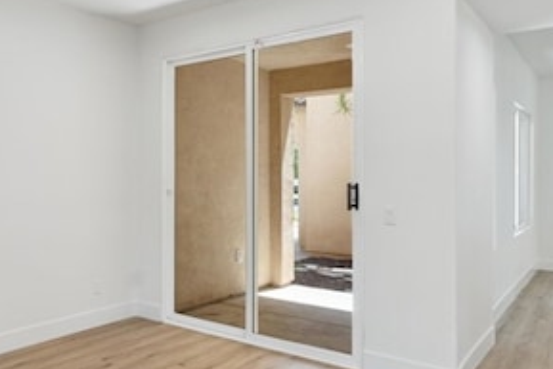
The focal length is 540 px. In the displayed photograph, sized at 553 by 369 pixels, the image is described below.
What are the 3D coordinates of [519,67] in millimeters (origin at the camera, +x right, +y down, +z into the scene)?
(2655, -1339, 7014)

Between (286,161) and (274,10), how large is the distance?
5.36ft

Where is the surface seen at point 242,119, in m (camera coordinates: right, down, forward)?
(-0.33, -0.57, 4.75)

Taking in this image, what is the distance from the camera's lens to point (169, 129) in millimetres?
4988

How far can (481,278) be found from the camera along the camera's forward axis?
448cm

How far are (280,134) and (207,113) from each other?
739 mm

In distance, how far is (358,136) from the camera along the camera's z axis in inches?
159

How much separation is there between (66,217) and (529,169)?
6157 millimetres

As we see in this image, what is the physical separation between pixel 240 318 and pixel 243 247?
0.63 m

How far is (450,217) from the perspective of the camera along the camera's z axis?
3.73m

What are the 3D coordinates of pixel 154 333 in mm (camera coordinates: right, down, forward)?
(-1074, 1295, 4559)

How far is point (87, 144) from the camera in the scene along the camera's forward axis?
456cm

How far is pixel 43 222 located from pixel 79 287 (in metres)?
0.72

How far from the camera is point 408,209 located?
3872mm

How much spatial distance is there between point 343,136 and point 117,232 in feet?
8.35

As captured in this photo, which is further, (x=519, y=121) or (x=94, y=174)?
(x=519, y=121)

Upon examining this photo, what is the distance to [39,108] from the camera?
408cm

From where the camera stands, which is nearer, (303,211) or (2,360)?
(2,360)

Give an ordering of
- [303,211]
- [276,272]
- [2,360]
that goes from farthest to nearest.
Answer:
1. [303,211]
2. [276,272]
3. [2,360]

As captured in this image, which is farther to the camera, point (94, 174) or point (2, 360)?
point (94, 174)

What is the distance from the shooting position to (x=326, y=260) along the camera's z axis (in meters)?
6.30

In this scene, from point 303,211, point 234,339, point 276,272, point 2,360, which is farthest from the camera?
point 303,211

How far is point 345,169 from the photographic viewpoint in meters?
6.02
